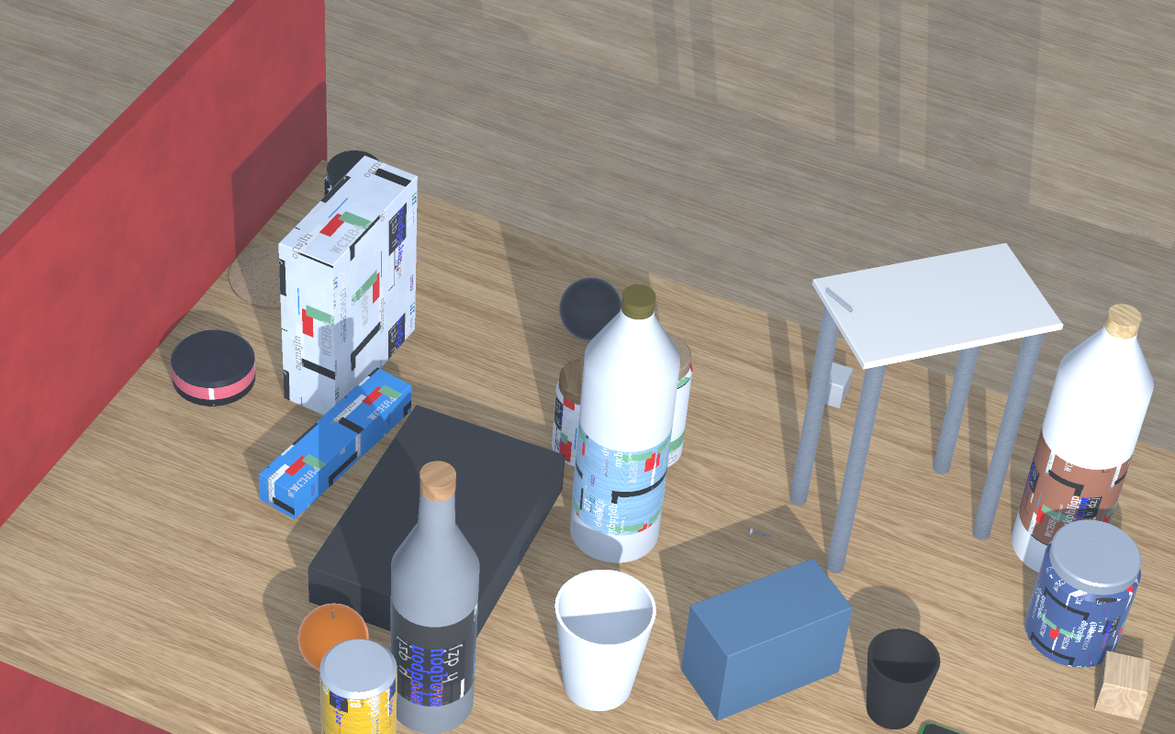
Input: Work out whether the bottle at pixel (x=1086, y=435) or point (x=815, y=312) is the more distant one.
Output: point (x=815, y=312)
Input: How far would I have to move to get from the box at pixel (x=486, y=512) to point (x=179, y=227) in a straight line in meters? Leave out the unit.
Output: 0.46
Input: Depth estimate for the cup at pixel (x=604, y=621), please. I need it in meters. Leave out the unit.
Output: 2.17
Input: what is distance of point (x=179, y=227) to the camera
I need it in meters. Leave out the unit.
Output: 2.42
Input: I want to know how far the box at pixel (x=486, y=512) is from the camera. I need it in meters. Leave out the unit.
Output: 2.26
